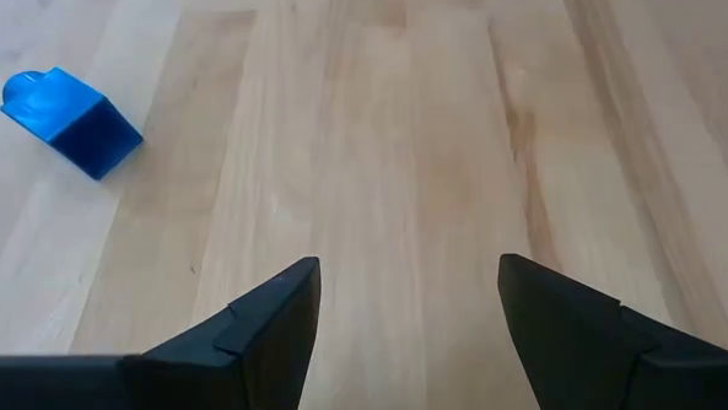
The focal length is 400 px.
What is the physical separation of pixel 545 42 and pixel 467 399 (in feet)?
0.63

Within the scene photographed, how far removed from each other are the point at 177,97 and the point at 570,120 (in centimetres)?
20.7

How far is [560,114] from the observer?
19.7 cm

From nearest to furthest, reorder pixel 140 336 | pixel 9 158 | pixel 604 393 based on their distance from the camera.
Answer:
pixel 604 393 → pixel 140 336 → pixel 9 158

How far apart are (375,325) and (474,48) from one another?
162 mm

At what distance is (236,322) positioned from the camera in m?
0.07

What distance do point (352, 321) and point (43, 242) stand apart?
0.15 meters

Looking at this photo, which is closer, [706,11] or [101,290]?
[101,290]

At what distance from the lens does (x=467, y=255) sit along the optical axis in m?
0.17

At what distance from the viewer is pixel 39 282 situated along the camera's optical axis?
0.17 metres

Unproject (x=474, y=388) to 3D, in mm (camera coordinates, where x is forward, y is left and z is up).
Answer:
(141, -40, -66)

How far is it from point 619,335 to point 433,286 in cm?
9.9

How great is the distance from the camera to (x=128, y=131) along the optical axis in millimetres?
200

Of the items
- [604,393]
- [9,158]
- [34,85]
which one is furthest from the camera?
[9,158]

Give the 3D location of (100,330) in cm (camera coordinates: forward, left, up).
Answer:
(16.1, 10.7, -5.1)

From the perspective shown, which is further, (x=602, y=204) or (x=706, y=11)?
(x=706, y=11)

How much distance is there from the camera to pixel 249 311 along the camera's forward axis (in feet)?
0.24

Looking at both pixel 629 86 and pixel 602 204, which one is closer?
pixel 602 204

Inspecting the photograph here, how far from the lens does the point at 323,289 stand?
0.16m

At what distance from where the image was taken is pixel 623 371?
0.194 ft

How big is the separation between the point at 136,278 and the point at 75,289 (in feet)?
0.09

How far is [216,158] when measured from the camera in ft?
0.65

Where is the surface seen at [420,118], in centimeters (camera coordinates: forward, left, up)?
(20.2, -2.9, 4.4)
